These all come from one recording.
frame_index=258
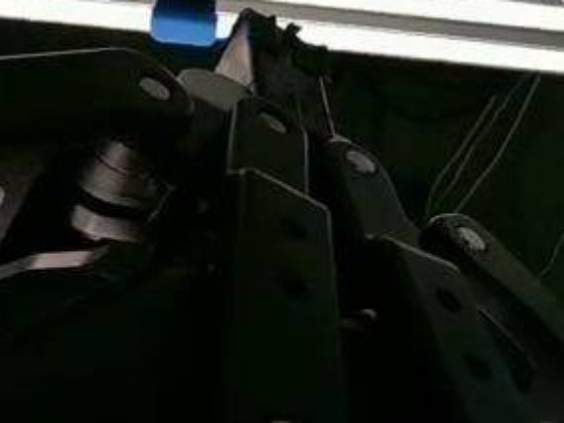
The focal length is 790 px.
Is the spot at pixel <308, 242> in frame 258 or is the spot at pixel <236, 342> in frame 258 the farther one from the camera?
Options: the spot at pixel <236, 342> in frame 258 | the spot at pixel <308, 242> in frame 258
the spot at pixel <308, 242> in frame 258
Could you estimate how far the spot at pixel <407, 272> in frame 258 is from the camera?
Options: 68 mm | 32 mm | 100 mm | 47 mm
100 mm
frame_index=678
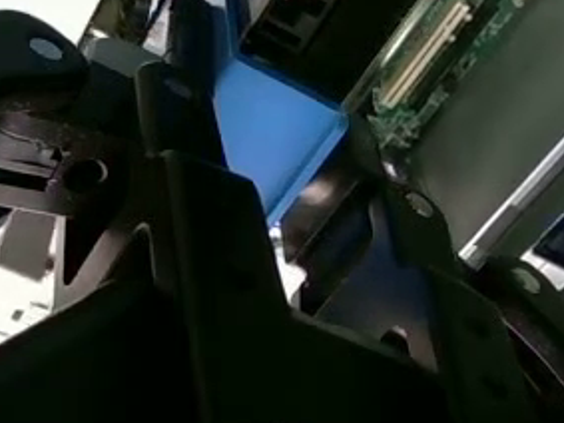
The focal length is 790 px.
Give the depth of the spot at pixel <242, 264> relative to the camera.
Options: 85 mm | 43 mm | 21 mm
85 mm
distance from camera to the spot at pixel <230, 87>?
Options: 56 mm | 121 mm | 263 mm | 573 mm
121 mm
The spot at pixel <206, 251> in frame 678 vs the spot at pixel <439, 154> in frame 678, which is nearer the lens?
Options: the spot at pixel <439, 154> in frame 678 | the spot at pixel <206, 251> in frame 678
the spot at pixel <206, 251> in frame 678
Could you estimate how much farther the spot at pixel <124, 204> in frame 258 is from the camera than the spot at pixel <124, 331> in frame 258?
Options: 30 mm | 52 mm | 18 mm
30 mm
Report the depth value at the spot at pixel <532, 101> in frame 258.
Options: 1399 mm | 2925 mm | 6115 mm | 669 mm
1399 mm
